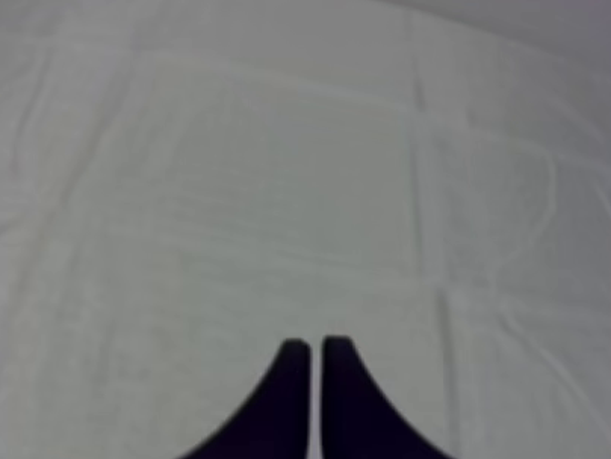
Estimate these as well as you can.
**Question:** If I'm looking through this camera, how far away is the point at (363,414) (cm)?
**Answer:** About 8 cm from the camera.

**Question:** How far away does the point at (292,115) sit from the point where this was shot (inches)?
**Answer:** Approximately 17 in.

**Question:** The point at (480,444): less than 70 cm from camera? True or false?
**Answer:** true

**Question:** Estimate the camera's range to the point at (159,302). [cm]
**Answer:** I'd say 31 cm.

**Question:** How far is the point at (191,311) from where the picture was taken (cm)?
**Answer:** The depth is 31 cm.

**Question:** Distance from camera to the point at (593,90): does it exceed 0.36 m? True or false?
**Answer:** true

